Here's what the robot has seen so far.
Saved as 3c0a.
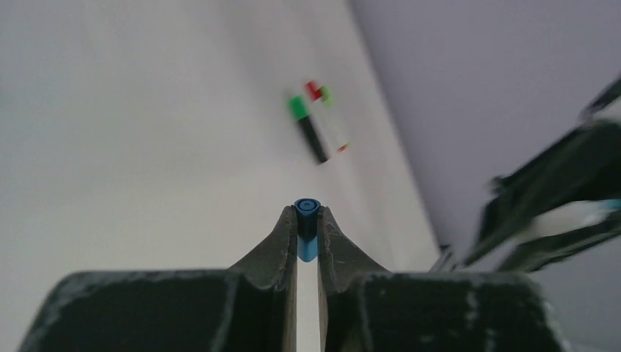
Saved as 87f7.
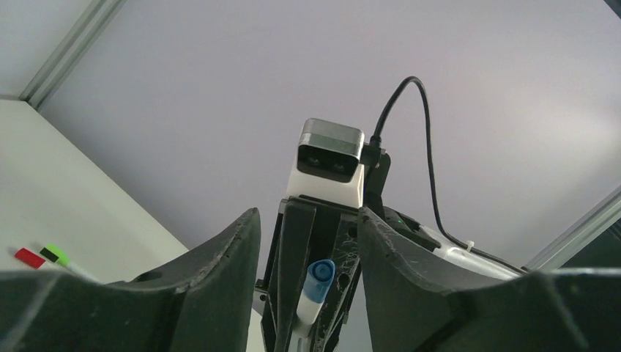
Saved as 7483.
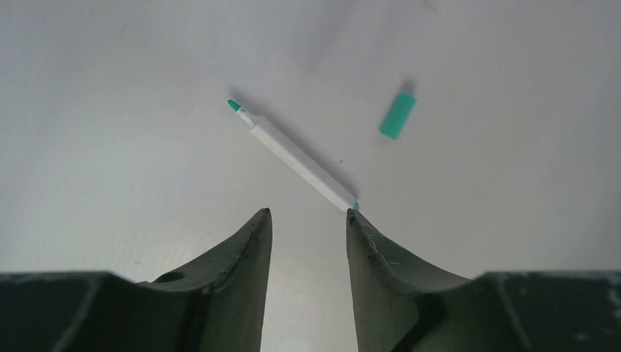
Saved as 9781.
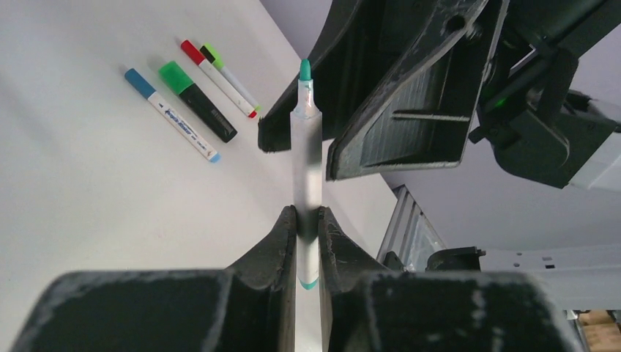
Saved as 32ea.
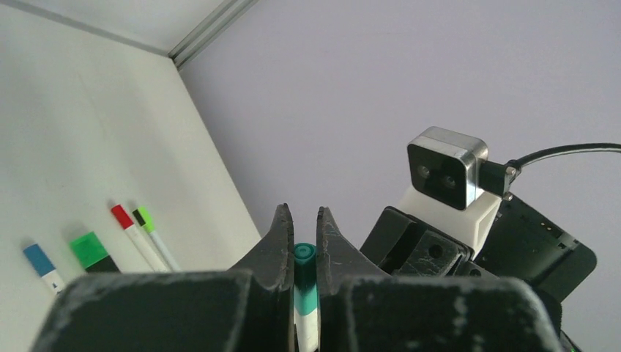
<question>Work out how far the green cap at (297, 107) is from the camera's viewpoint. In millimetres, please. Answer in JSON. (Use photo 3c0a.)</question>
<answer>{"result_mm": 457}</answer>
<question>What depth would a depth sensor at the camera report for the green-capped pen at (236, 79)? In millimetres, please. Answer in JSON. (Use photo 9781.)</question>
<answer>{"result_mm": 420}</answer>
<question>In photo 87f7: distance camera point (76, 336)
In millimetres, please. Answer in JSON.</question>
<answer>{"result_mm": 37}</answer>
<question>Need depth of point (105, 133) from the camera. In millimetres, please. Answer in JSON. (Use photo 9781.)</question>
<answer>{"result_mm": 272}</answer>
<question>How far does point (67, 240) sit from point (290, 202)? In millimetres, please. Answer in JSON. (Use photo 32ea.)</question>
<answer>{"result_mm": 403}</answer>
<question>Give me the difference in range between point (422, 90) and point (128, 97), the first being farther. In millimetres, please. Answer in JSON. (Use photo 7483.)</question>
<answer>{"result_mm": 35}</answer>
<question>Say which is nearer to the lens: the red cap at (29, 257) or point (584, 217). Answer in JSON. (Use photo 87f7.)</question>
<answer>{"result": "red cap at (29, 257)"}</answer>
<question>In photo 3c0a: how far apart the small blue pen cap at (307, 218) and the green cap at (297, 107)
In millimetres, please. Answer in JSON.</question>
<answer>{"result_mm": 350}</answer>
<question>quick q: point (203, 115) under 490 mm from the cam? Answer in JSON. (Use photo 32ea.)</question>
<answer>{"result": false}</answer>
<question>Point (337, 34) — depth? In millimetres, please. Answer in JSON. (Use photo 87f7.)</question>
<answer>{"result_mm": 633}</answer>
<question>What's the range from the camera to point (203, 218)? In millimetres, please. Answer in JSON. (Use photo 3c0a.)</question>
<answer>{"result_mm": 316}</answer>
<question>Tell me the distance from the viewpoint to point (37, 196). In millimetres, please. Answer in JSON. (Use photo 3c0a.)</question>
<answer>{"result_mm": 227}</answer>
